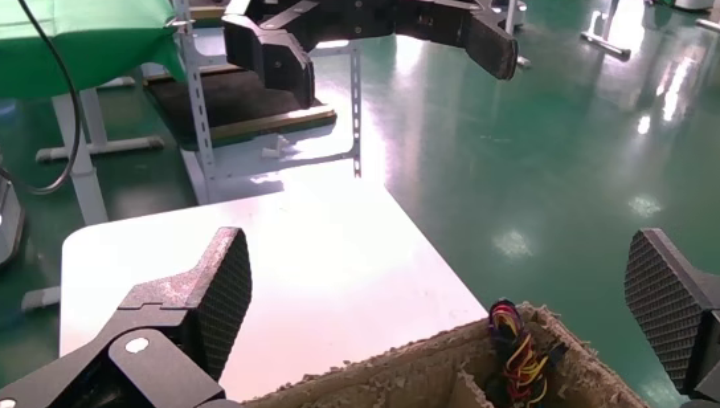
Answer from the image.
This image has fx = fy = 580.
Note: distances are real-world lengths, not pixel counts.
Operator: I want to know how far point (x=622, y=92) is from point (x=629, y=184).
Robot: Best guess: 1.25 meters.
Operator: I want to know how far point (x=424, y=143) is from point (x=645, y=203).
Robot: Best guess: 1.10 meters.
Operator: I want to know how far point (x=274, y=396) is from point (x=257, y=89).
Robot: Best guess: 1.90 meters.
